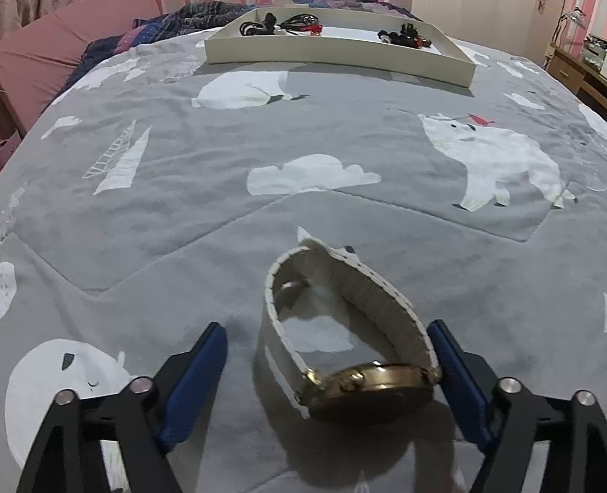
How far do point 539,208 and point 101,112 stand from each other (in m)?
0.44

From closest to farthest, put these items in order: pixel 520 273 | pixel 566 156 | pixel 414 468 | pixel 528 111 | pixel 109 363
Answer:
1. pixel 414 468
2. pixel 109 363
3. pixel 520 273
4. pixel 566 156
5. pixel 528 111

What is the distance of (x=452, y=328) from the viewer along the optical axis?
0.12 metres

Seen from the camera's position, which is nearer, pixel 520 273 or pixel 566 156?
pixel 520 273

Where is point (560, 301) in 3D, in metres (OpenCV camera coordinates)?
(0.153, 0.033, 0.126)

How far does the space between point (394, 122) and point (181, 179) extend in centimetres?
17.1

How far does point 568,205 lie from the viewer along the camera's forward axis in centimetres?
17.4

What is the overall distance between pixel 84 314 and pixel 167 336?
57 millimetres

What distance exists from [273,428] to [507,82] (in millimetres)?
515

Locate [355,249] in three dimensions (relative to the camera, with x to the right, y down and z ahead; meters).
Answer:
(0.027, 0.001, 0.150)

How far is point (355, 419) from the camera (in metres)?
0.09

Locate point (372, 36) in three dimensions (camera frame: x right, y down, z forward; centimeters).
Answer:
(10.7, -34.9, 39.4)

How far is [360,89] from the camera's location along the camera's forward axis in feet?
0.85

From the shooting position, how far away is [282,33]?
0.38m

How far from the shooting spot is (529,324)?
11.9 cm

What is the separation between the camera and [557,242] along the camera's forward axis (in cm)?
15.2

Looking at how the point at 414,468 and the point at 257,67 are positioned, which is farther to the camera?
the point at 257,67

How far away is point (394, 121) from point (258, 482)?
0.26m

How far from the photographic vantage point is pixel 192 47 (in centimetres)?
36.9

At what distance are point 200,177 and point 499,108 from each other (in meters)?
0.32

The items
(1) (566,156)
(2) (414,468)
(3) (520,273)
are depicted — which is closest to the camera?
(2) (414,468)

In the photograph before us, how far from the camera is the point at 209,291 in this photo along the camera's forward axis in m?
0.14

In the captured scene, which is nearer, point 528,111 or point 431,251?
point 431,251
